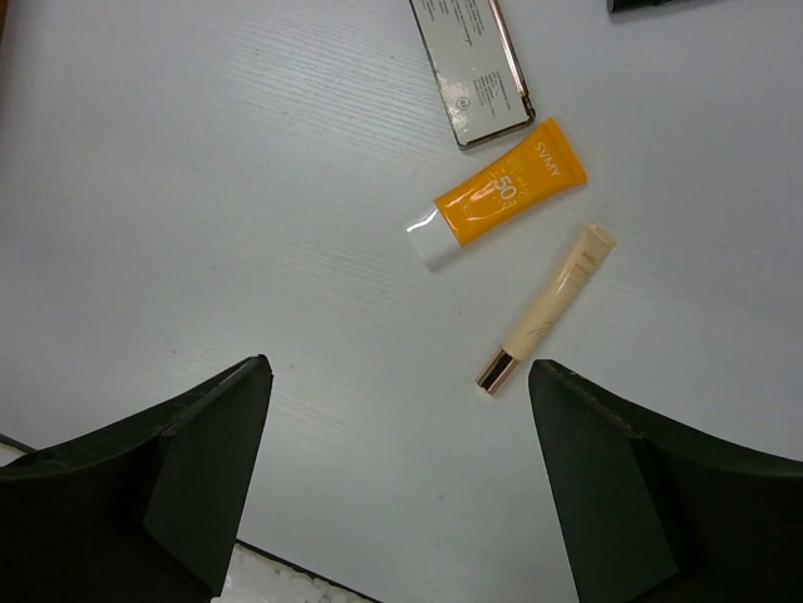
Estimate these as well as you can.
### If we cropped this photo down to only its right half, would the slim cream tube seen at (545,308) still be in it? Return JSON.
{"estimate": "yes"}

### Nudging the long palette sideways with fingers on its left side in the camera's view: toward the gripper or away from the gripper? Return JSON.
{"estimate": "away from the gripper"}

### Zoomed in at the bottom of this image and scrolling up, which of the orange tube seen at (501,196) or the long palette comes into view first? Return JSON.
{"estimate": "the orange tube"}

